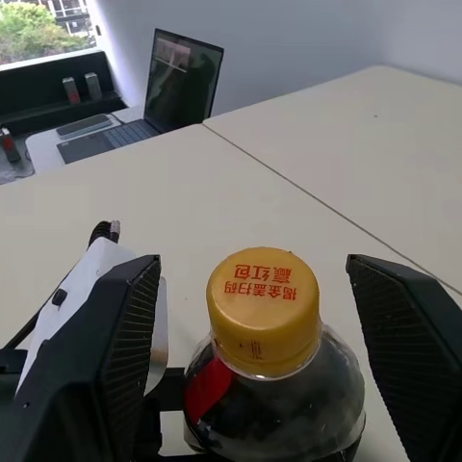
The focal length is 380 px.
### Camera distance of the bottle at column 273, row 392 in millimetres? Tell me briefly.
Depth: 104 millimeters.

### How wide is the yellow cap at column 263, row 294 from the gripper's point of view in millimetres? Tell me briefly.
Best guess: 27 millimeters.

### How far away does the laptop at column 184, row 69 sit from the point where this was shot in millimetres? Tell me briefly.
881 millimeters or so.

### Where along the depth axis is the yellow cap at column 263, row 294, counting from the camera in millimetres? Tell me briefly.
Around 93 millimeters.

